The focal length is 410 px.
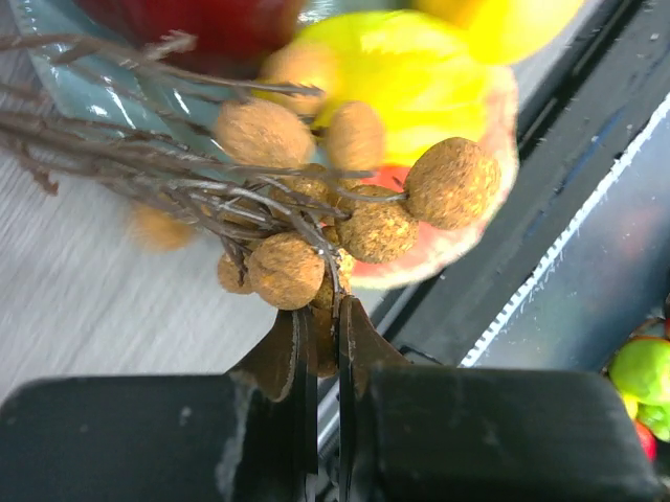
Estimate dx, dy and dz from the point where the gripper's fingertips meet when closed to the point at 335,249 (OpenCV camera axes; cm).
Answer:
(0.3, -1.9, -3.2)

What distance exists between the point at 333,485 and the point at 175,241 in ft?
0.946

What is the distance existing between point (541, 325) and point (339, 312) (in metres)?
0.394

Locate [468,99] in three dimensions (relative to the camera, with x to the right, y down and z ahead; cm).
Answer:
(5.2, -6.0, 16.0)

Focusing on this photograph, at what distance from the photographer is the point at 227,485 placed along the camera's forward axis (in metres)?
0.031

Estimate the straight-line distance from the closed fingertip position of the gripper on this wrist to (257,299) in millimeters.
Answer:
103

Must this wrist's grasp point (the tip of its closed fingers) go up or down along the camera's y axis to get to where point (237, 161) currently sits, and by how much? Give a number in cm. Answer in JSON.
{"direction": "up", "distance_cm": 4.2}

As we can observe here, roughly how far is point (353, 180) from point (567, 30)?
252 millimetres

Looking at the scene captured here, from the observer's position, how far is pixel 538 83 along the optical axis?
0.918ft

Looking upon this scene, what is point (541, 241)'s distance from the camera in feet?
1.209

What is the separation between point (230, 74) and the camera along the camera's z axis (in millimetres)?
147

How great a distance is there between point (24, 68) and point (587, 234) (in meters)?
0.450

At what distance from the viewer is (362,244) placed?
0.370 feet

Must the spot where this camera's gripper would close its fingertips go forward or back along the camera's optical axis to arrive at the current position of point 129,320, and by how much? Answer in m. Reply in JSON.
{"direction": "forward", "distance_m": 0.058}

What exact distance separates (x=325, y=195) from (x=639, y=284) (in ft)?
1.901

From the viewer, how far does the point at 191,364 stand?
0.238 meters

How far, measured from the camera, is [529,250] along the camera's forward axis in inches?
14.39

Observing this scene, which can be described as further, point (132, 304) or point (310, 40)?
point (132, 304)

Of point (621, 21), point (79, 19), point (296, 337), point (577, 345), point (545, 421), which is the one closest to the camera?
point (545, 421)

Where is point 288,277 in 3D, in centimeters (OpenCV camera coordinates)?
(-1.2, 0.6, 10.6)

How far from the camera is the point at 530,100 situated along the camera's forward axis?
0.297m

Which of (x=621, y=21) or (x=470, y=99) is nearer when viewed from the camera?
(x=470, y=99)

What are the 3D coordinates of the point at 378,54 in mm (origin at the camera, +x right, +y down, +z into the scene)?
(15, -72, 147)

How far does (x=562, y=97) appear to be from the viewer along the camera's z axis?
1.025ft

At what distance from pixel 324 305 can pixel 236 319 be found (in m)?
0.132

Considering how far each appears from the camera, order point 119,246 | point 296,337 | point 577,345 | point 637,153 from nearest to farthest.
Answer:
1. point 296,337
2. point 119,246
3. point 637,153
4. point 577,345

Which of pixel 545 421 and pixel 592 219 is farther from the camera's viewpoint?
pixel 592 219
